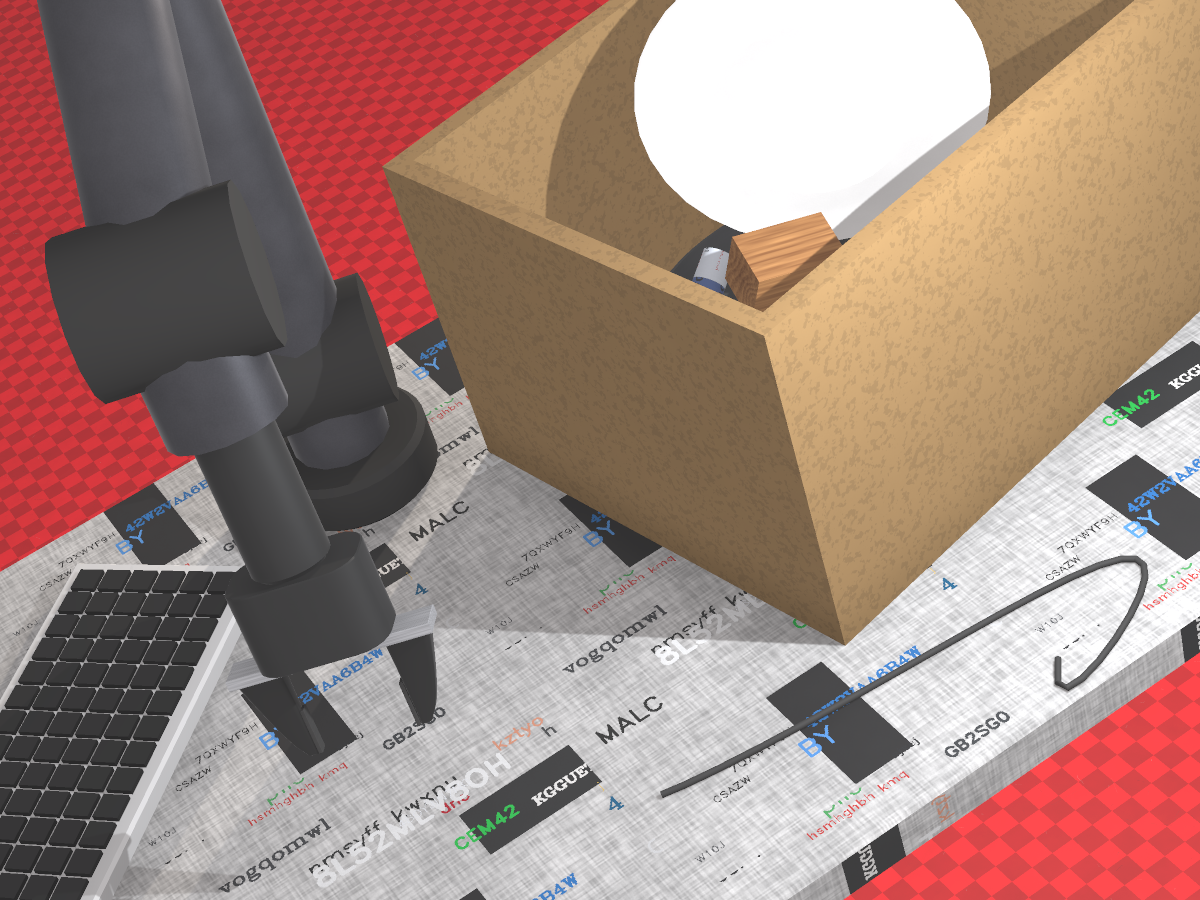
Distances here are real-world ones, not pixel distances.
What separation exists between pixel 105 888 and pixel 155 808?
62 millimetres

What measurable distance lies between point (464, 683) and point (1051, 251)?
0.40 metres

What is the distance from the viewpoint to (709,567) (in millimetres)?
1352

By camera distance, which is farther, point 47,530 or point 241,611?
point 47,530

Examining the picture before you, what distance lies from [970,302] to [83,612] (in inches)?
22.40

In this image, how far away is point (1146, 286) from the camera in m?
1.37

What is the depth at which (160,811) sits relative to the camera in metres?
1.32

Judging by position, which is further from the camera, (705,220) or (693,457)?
(705,220)

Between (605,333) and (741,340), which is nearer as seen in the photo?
(741,340)

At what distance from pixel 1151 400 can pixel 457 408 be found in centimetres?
43.5

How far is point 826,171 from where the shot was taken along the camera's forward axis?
133.4cm

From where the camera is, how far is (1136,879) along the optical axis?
7.351 feet

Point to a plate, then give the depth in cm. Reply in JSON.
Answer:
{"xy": [807, 104], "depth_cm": 135.4}

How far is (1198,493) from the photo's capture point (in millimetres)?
1307

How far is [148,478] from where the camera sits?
3.07m

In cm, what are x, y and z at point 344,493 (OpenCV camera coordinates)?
(-15.4, 2.6, 143.8)

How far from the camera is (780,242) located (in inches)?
49.21

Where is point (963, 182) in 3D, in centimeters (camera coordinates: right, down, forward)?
(18.5, -13.6, 121.3)
